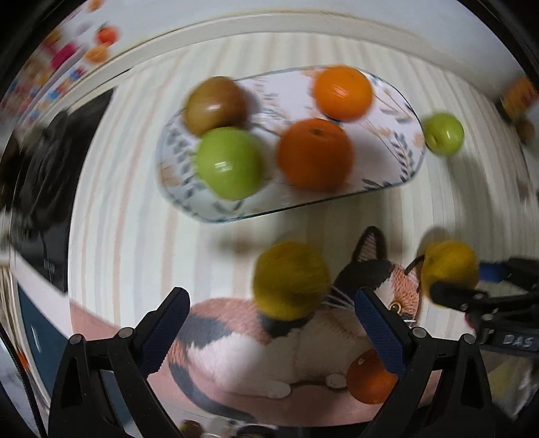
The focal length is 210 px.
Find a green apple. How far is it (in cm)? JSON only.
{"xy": [229, 161], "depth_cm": 13.9}
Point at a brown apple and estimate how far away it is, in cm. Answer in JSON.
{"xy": [215, 104], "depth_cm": 14.1}
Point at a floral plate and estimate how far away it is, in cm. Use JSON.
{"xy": [397, 158], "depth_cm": 17.0}
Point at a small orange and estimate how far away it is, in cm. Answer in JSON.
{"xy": [369, 377], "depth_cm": 11.9}
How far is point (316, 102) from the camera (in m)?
0.169
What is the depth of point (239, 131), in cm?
14.3
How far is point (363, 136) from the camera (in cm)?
18.3
